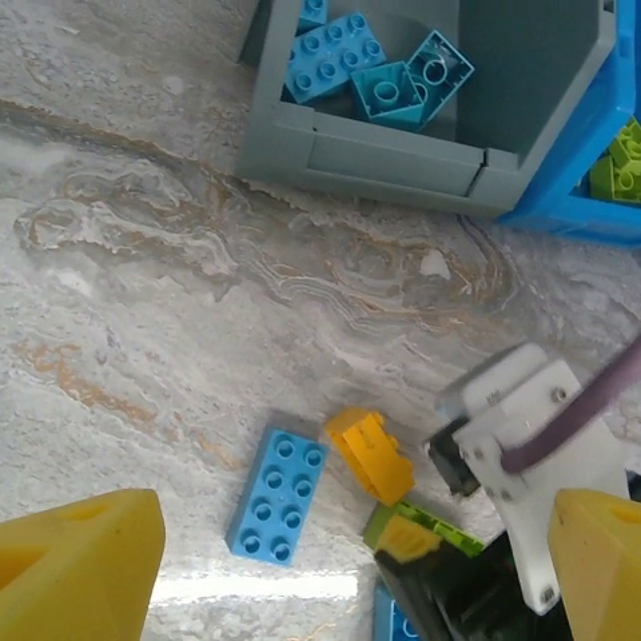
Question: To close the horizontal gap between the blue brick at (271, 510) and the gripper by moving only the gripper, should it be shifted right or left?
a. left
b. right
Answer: a. left

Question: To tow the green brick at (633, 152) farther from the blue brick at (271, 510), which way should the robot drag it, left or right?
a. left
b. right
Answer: b. right

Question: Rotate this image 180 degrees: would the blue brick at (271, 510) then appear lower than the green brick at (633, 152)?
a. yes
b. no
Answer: b. no

